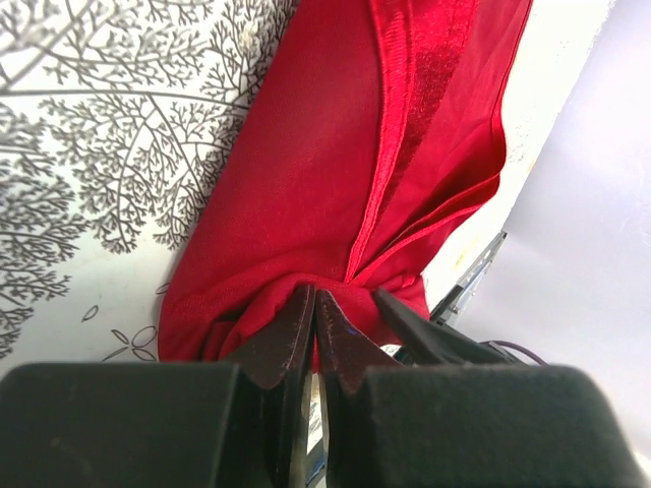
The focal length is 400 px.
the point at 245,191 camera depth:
0.10 m
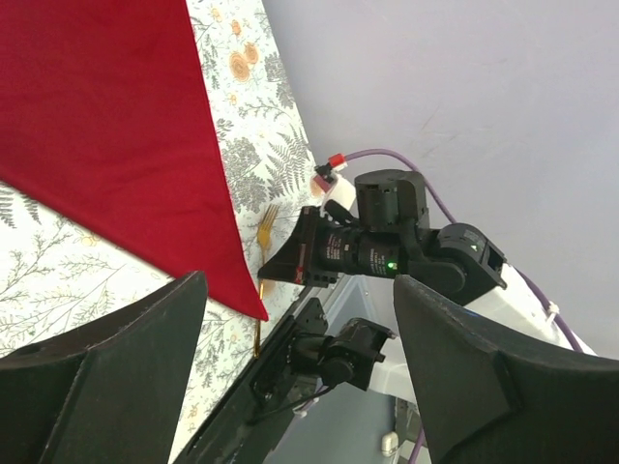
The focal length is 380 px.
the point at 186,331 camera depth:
0.12 m
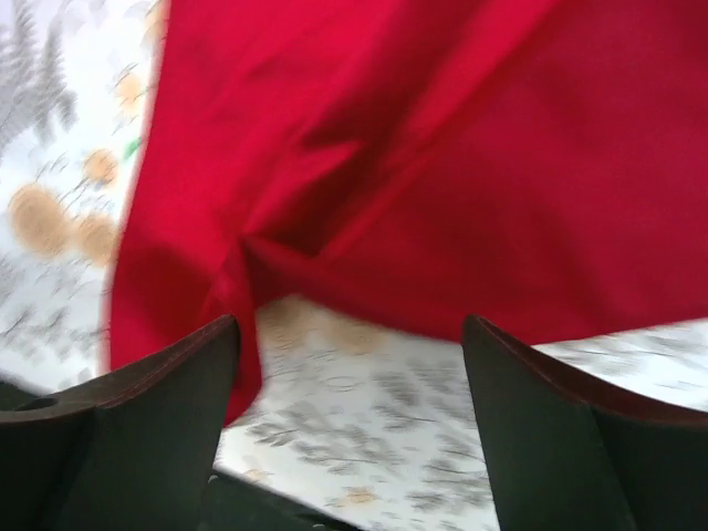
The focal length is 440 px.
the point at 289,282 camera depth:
0.21 m
